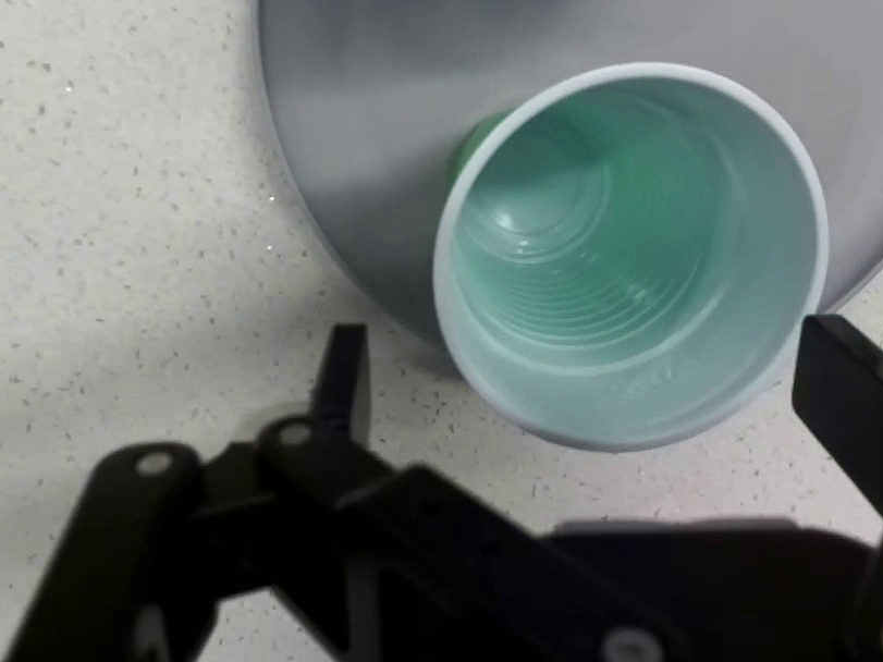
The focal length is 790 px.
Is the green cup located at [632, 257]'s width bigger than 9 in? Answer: no
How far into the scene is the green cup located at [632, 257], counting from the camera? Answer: about 0.266 m
